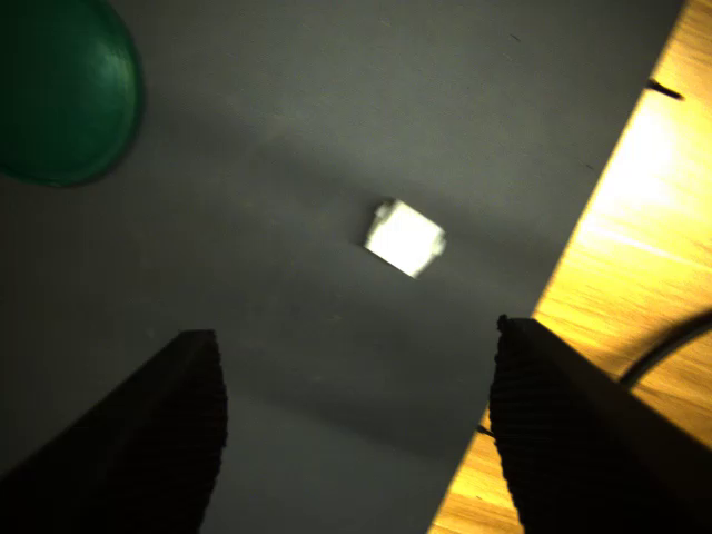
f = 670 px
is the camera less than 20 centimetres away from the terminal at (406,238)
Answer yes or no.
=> No
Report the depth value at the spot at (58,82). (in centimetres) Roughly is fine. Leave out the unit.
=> 25
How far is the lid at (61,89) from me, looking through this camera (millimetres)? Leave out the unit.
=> 248
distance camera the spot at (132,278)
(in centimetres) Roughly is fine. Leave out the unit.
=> 27
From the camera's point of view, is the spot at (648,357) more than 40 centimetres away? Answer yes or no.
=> No
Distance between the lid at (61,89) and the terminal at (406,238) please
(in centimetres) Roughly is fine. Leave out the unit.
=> 14
